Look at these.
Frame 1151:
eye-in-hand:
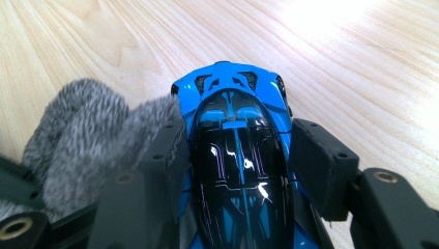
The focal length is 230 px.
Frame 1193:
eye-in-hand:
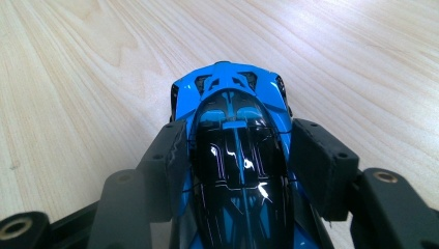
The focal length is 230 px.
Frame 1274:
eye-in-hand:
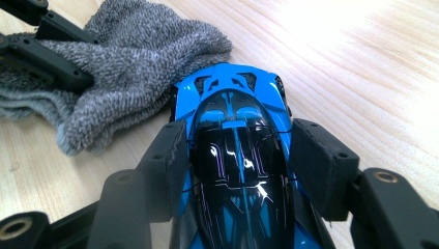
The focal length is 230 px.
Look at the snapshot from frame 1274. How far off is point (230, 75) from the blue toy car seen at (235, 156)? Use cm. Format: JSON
{"answer_cm": 6.3}
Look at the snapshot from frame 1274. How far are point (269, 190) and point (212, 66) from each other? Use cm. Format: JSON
{"answer_cm": 9.3}
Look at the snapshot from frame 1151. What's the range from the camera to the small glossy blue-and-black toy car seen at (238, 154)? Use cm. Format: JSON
{"answer_cm": 8.4}
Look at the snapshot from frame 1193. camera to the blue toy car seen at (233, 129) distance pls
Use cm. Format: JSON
{"answer_cm": 8.9}
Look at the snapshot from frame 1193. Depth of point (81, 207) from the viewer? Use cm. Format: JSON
{"answer_cm": 12.3}
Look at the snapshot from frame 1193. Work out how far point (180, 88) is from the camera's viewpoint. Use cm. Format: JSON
{"answer_cm": 11.9}
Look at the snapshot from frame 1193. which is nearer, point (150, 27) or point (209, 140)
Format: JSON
{"answer": "point (209, 140)"}
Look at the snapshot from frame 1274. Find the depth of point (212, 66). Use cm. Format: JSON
{"answer_cm": 14.7}
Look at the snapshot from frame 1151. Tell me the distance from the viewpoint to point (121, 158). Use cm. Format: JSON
{"answer_cm": 9.2}
